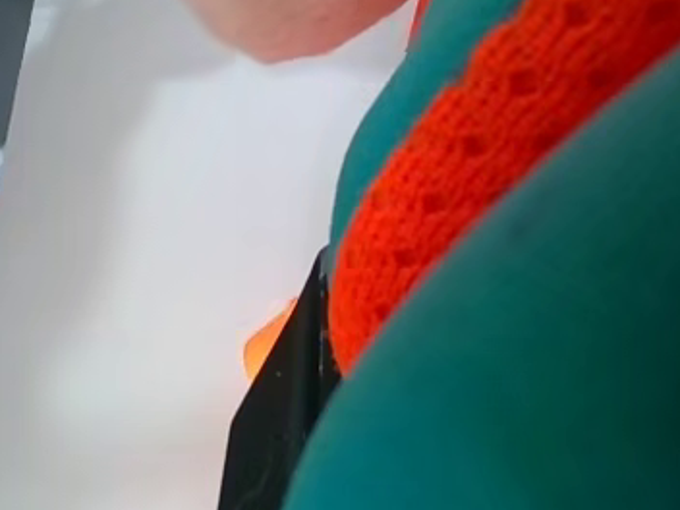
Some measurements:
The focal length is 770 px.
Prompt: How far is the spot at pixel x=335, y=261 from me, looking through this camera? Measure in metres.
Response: 0.071 metres

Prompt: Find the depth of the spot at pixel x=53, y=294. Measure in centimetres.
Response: 29.4 centimetres

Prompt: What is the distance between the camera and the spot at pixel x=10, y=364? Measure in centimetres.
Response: 28.0 centimetres

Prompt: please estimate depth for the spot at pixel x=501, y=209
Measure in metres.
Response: 0.060 metres

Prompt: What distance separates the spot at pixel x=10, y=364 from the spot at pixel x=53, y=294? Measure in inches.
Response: 1.2 inches

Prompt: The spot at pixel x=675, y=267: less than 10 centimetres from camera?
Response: Yes

